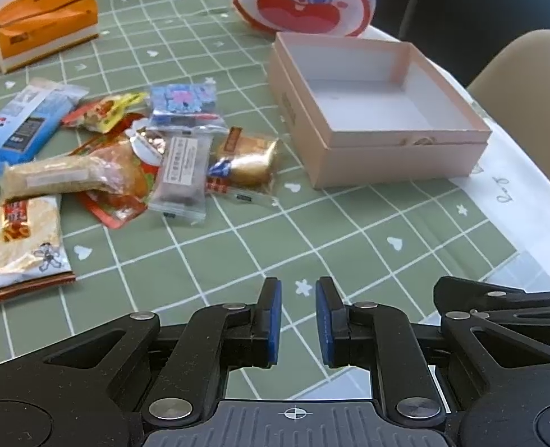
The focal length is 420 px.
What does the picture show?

A robot gripper faces a table with packaged snacks and an open box on a green checked cloth.

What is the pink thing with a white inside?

It is an open, empty box.

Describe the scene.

A table is covered with a green checked cloth, and a group of small wrapped packets lies on the left. An open, empty pink box sits at the upper right, with an orange package and a red-and-white item near the top edge. The black gripper, with two blue-tipped fingers, is in the foreground.

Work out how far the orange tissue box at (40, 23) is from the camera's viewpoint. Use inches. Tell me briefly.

Somewhere near 17.8 in.

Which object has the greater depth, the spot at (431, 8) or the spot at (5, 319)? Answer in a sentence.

It would be the spot at (431, 8).

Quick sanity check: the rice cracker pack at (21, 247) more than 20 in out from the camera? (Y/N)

N

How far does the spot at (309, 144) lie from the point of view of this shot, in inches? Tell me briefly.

About 15.8 in from the camera.

